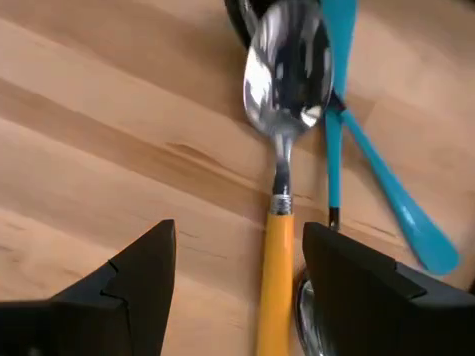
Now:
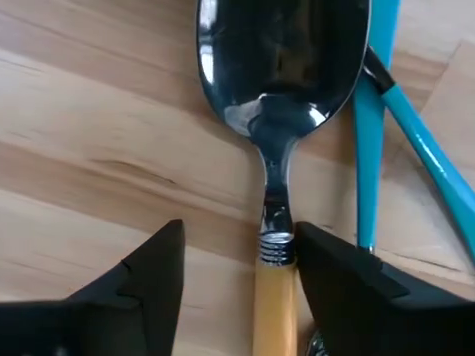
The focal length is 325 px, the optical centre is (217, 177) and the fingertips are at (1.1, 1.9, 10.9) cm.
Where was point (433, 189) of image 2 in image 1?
[374, 177]
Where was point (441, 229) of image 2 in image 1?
[380, 205]
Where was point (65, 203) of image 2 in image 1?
[144, 171]
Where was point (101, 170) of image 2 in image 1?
[171, 150]
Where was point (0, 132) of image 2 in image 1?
[113, 122]
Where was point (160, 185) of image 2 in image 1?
[206, 162]
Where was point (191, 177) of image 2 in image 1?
[226, 158]
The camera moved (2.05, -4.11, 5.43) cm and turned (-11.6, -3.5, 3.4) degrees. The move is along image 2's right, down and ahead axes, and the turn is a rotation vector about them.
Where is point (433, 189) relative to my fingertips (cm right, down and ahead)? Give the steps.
Match in image 1: (374, 177)
Lens distortion: small
With the camera's turn undone = (374, 177) rotated by (11.6, 3.5, -3.4) degrees = (401, 99)
Shift in y = 99 - 189 = -90 px
Pixels from centre = 99 - 177 = -78 px
Depth = (focal length × move down - pixels from centre × move ahead) / shift = (325 × (-4.11) - (-78) × 5.43) / (-90) = (-1335.75 - (-423.54)) / (-90) = -912.21 / (-90) = 10.1 cm
Right of the camera = (x - centre x) × depth / focal length = (433 - 217) × 10.1 / 325 = 6.7 cm
Down from the camera = (y - centre y) × depth / focal length = (189 - 177) × 10.1 / 325 = 0.4 cm
Offset = (right, down, depth) - fingertips = (6.7, 0.4, 10.1) - (1.1, 1.9, 10.9) = (5.6, -1.5, -0.8) cm
Is that point where the fingertips would close? no
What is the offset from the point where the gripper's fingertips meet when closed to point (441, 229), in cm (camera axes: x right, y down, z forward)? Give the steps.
Match in image 1: (380, 205)
Lens distortion: small
With the camera's turn undone = (380, 205) rotated by (11.6, 3.5, -3.4) degrees = (406, 128)
Shift in y = 128 - 229 = -101 px
Pixels from centre = 128 - 177 = -49 px
Depth = (focal length × move down - pixels from centre × move ahead) / shift = (325 × (-4.11) - (-49) × 5.43) / (-101) = (-1335.75 - (-266.07)) / (-101) = -1069.68 / (-101) = 10.6 cm
Right of the camera = (x - centre x) × depth / focal length = (441 - 217) × 10.6 / 325 = 7.3 cm
Down from the camera = (y - centre y) × depth / focal length = (229 - 177) × 10.6 / 325 = 1.7 cm
Offset = (right, down, depth) - fingertips = (7.3, 1.7, 10.6) - (1.1, 1.9, 10.9) = (6.2, -0.2, -0.3) cm
Is that point where the fingertips would close? no
